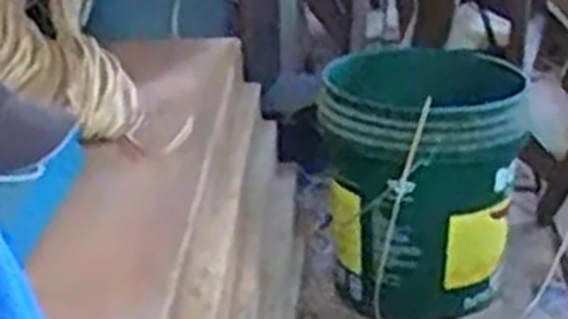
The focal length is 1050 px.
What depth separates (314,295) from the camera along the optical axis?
5.140 ft

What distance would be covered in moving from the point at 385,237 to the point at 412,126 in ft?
0.538

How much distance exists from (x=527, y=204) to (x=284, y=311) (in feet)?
2.142

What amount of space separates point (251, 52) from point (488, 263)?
542 mm

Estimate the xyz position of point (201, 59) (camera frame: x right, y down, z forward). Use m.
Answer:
(-0.122, -0.150, 1.604)

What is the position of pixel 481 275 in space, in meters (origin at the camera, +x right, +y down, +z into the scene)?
(0.276, 0.163, 1.445)

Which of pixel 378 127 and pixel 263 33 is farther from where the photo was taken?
pixel 263 33

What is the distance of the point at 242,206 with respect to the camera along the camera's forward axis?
1.340 metres

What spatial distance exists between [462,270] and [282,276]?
10.18 inches

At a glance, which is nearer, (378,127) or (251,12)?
(378,127)

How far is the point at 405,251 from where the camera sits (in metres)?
1.443

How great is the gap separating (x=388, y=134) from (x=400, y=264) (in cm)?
19.6

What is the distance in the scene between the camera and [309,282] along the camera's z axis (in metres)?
1.615

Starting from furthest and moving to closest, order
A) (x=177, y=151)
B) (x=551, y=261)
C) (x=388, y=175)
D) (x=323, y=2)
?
1. (x=323, y=2)
2. (x=551, y=261)
3. (x=388, y=175)
4. (x=177, y=151)

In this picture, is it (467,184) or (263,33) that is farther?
(263,33)

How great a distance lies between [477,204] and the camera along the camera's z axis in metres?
1.431

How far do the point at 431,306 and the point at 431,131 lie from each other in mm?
263

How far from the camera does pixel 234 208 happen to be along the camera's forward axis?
1.321m

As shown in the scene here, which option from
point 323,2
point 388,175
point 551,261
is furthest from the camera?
point 323,2

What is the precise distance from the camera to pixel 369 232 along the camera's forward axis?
4.659 feet

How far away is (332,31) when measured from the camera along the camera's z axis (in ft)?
8.274

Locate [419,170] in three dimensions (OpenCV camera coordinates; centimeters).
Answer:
(17.9, 1.5, 137.4)

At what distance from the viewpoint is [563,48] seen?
89.92 inches
